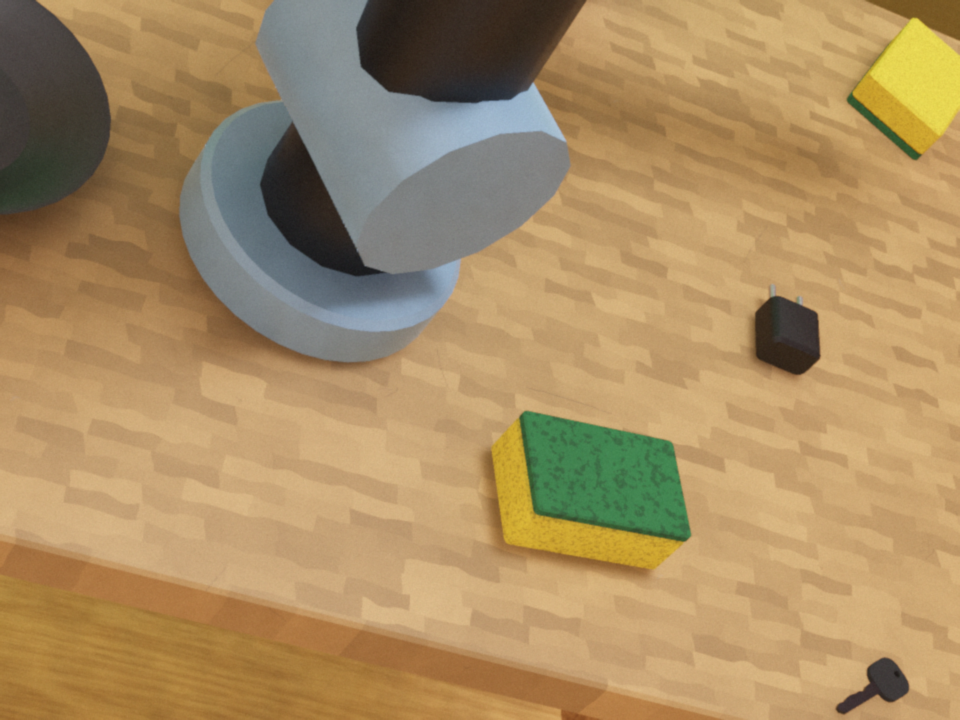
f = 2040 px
Please verify whether the lens is less than 51 cm from the key at x=878, y=685. (Y/N) Answer: N
Measure the straight-line distance from the sponge at x=589, y=491 to the key at x=878, y=685. Answer: Approx. 19.8 cm
how far away is the charger at x=787, y=334 from the camera in this shot Answer: Approx. 115.1 cm
Depth to the sponge at x=589, y=491, please. Answer: Approx. 98.9 cm
